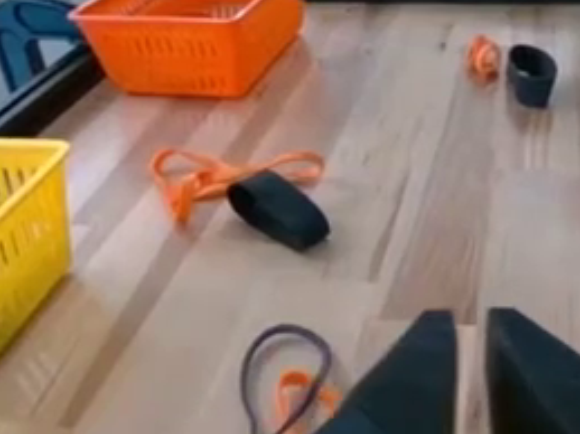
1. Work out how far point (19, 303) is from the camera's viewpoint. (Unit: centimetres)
30.8
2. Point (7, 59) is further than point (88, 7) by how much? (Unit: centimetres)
8.5
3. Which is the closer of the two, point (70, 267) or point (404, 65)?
point (70, 267)
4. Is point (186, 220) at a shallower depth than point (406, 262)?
nope
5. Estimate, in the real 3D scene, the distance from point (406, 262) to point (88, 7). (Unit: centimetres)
29.0
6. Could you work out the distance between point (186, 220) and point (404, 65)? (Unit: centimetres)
20.5
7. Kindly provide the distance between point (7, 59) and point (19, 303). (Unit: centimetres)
32.0
